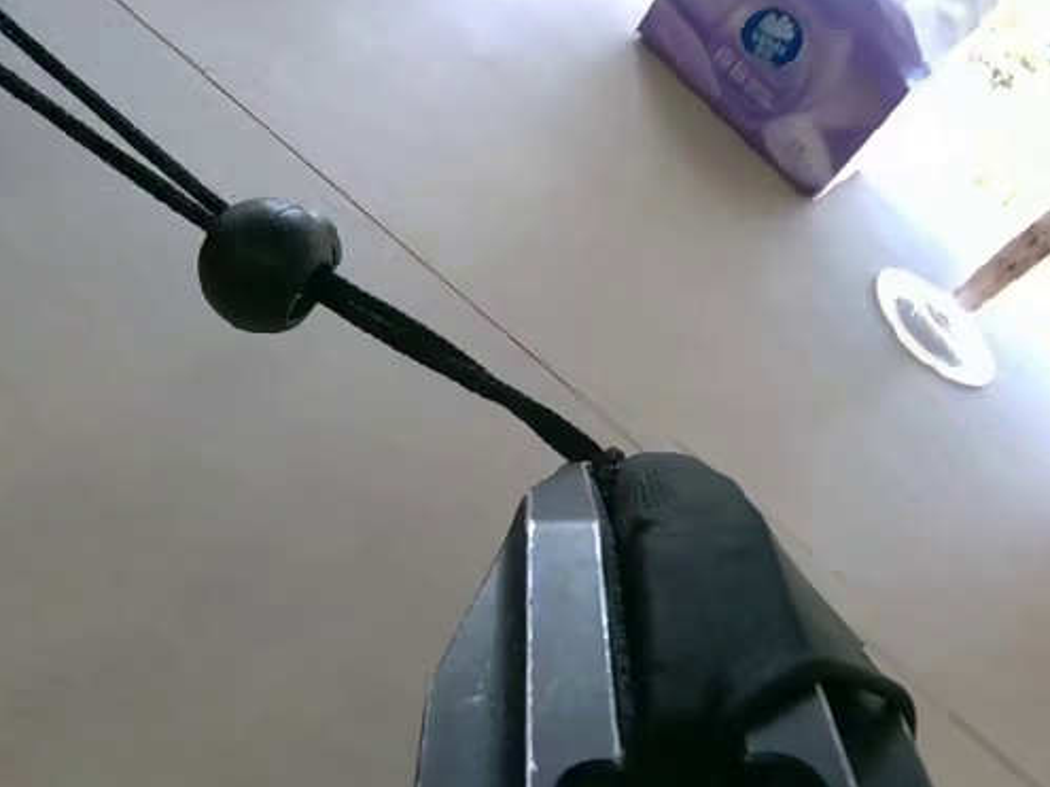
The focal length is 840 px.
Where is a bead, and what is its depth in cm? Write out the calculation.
Position in the image: (270, 264)
Edges: (208, 236), (312, 288)
Apparent size = √((312 - 208)² + (288 - 236)²) = 116 px
Real size ≈ 1.4 cm
Distance = focal length · real size / apparent size = 840 · 1.4 / 116 = 10.1 cm
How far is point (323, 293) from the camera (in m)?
0.107
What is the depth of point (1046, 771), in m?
0.214
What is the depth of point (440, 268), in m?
0.210
